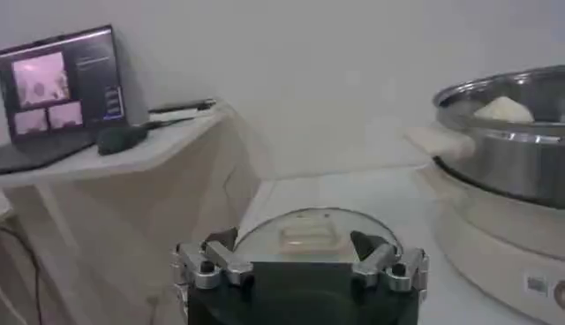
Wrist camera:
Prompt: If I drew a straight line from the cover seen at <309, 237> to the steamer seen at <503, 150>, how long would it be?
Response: Estimated: 28.3 cm.

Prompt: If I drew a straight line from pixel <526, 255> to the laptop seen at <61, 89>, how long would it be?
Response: Estimated: 97.3 cm.

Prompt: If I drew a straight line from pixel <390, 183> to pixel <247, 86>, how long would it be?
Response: Estimated: 40.6 cm.

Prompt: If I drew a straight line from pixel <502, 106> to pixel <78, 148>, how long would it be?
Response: Estimated: 73.5 cm.

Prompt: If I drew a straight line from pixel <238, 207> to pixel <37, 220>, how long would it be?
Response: Estimated: 55.2 cm.

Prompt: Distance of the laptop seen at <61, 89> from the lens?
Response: Somewhere near 74.5 cm.

